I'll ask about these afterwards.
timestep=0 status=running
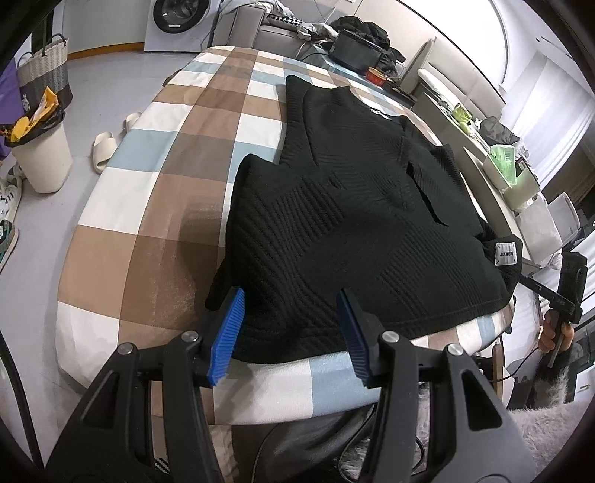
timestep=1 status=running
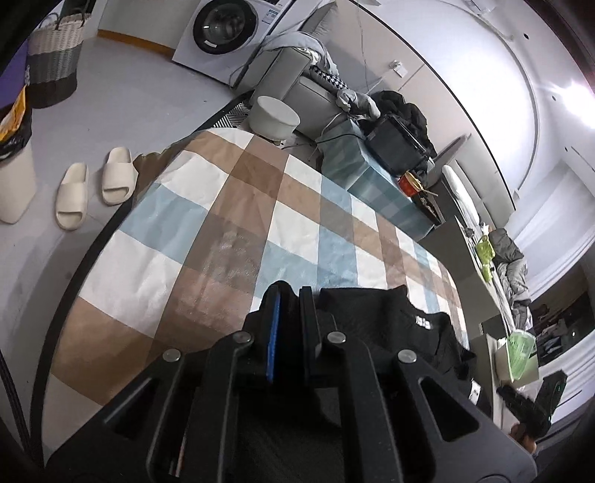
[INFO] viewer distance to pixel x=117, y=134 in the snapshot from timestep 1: 82cm
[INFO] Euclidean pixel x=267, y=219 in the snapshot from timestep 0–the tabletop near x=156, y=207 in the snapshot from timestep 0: 11cm
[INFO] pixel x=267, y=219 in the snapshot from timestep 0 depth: 15cm
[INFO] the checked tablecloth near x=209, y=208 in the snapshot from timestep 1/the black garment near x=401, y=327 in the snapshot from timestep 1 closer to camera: the checked tablecloth
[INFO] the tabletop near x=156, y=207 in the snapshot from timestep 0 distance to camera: 18cm
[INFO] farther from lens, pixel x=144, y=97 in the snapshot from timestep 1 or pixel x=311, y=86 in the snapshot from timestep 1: pixel x=311, y=86 in the snapshot from timestep 1
